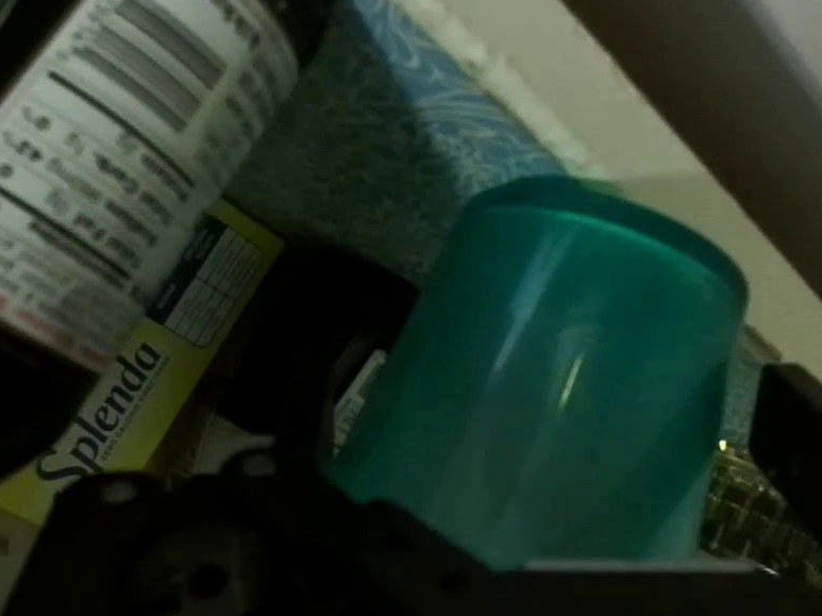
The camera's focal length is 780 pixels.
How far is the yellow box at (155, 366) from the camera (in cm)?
32.0
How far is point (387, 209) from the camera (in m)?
0.23
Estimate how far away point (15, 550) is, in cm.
31.8
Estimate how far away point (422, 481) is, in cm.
13.8
